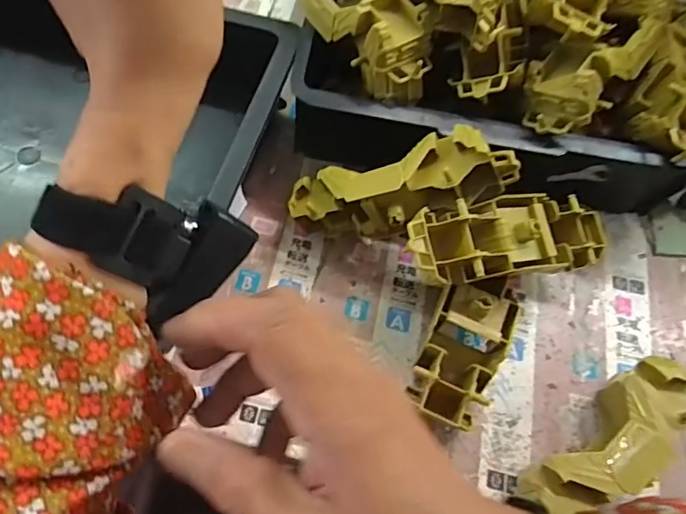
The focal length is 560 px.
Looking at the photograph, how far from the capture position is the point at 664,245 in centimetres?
53.0

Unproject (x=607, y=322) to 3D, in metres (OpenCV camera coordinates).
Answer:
(0.218, 0.054, 0.496)

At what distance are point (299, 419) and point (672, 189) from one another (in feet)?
1.486

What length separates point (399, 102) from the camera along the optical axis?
46.6 centimetres

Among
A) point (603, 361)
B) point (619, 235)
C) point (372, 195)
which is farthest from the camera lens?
point (619, 235)

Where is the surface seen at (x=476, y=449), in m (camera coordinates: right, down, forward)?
(0.100, 0.146, 0.444)

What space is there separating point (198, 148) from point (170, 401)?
0.338m

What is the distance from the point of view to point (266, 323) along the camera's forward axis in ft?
0.654

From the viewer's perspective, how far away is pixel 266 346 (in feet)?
0.644

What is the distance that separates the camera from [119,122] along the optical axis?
0.210 meters

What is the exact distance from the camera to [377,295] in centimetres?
48.5

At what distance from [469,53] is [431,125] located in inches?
2.54

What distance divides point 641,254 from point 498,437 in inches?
8.42

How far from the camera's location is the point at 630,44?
17.16 inches

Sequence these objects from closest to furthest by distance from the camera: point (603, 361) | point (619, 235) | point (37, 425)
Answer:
point (37, 425), point (603, 361), point (619, 235)

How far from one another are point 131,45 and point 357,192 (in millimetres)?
247

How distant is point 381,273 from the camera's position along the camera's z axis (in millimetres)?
496

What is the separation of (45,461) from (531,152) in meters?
0.400

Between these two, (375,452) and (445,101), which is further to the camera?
(445,101)

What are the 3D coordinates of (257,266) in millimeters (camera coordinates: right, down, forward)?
(-75, 8, 483)

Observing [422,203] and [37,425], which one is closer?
[37,425]

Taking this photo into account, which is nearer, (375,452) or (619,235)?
(375,452)

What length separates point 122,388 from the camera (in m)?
0.205
